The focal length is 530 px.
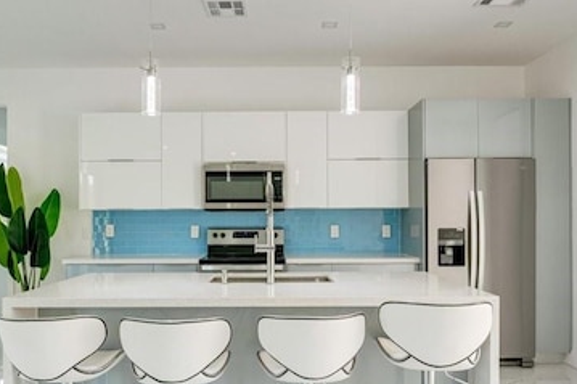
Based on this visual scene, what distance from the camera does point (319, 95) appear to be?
5276 millimetres

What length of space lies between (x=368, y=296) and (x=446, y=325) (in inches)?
13.9

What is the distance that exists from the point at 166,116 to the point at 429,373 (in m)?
3.42

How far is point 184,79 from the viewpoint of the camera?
17.2ft

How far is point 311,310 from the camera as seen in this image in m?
2.52

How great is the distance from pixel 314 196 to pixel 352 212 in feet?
1.84

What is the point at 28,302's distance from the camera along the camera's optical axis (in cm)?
219

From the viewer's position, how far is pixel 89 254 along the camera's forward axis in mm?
5089

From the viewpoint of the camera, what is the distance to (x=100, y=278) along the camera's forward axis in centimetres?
288

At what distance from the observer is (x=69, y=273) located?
15.0 ft

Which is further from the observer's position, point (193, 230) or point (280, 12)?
point (193, 230)

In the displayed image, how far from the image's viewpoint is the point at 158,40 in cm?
443

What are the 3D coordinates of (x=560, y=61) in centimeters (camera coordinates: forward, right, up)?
(476, 235, 111)

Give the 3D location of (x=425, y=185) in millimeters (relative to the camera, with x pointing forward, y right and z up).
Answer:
(4521, 1146, 45)

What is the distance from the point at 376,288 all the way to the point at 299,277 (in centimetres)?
69

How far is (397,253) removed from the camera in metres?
5.13

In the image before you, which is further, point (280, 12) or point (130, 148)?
point (130, 148)

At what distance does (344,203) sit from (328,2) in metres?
1.83

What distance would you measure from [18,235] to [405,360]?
388cm

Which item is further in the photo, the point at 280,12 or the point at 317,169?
the point at 317,169

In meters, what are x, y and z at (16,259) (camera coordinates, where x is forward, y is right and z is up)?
(4.79, -2.49, -0.62)
